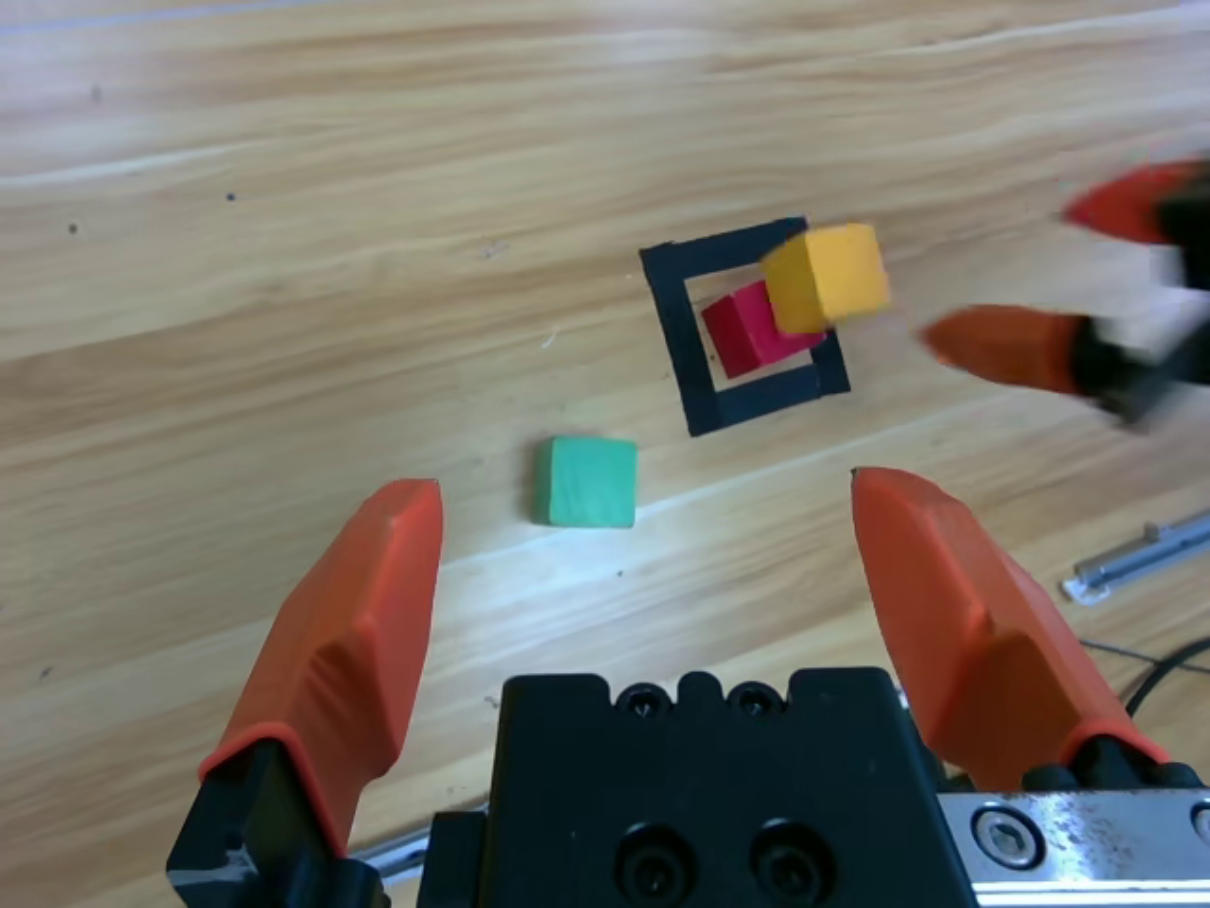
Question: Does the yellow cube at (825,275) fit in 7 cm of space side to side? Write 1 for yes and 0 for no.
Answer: 1

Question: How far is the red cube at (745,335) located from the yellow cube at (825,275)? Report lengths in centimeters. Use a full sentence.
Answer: A straight line from the red cube at (745,335) to the yellow cube at (825,275) would be 5.0 cm long.

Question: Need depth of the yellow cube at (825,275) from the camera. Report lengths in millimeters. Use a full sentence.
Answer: The distance between the lens and the yellow cube at (825,275) is 331 mm.

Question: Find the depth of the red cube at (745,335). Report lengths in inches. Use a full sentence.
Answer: In this image, the depth of the red cube at (745,335) is roughly 14.4 in.

